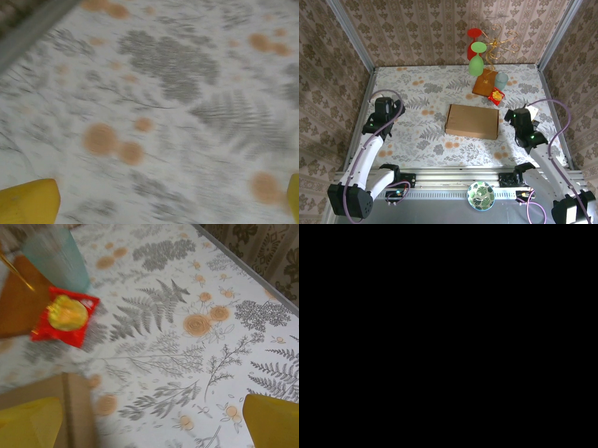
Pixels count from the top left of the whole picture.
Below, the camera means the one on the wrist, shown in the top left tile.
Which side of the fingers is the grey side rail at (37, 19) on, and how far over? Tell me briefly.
0.189 m left, more or less.
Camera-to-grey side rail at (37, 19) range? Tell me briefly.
The grey side rail at (37, 19) sits about 0.323 m away.
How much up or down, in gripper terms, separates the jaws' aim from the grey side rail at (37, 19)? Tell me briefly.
About 0.040 m up.
